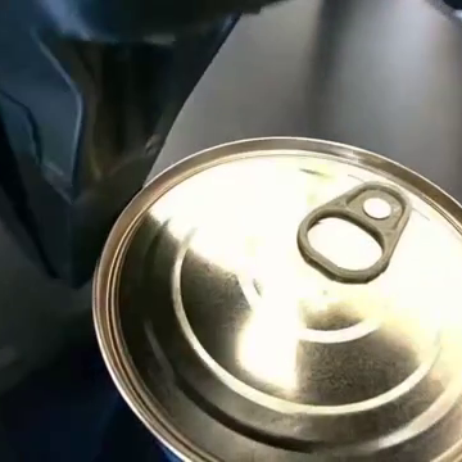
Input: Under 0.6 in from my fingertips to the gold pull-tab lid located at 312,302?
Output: no
